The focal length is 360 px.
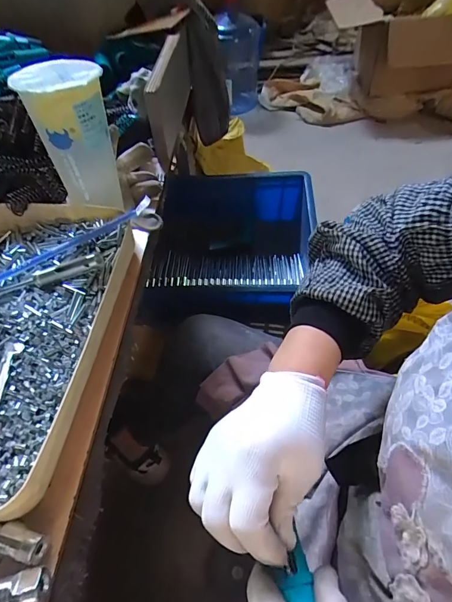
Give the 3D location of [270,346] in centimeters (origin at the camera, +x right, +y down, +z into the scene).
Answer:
(6.2, 6.4, 50.3)

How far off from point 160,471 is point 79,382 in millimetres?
562

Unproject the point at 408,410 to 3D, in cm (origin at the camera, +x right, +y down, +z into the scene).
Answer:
(12.6, 7.5, 24.9)

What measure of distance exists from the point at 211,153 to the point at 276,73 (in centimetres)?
95.0

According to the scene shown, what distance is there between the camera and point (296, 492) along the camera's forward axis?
25.2cm

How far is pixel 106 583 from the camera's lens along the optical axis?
0.672 metres

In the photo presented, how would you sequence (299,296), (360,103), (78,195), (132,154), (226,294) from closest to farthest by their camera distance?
(299,296) < (78,195) < (132,154) < (226,294) < (360,103)

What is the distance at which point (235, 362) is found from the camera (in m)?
0.504

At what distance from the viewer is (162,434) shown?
2.696 ft

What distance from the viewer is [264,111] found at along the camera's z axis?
6.150 feet

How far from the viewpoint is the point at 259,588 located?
0.784 ft

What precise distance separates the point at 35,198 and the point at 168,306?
0.318m

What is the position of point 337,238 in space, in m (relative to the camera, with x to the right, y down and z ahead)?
(0.107, -0.060, 0.344)

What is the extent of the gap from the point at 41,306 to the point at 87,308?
0.054m

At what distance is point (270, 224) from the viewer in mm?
881

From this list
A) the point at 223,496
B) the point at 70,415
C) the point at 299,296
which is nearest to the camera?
the point at 223,496

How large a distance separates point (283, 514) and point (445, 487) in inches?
4.04

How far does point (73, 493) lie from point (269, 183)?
2.174ft

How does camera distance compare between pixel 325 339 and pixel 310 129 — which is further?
pixel 310 129

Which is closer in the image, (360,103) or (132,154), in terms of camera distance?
(132,154)

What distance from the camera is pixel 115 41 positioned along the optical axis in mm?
709

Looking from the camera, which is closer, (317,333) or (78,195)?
(317,333)

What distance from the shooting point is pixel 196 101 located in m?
0.837
